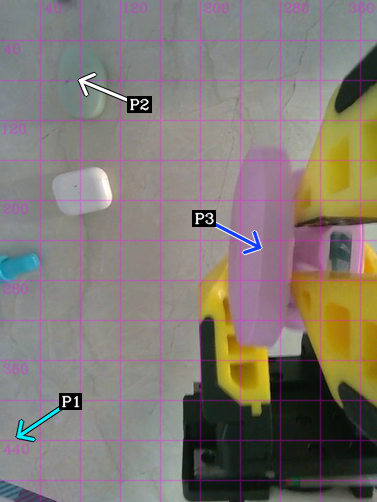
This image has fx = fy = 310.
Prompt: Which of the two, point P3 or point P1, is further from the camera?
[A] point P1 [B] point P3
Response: [A]

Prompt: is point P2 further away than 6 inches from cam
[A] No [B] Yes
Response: [B]

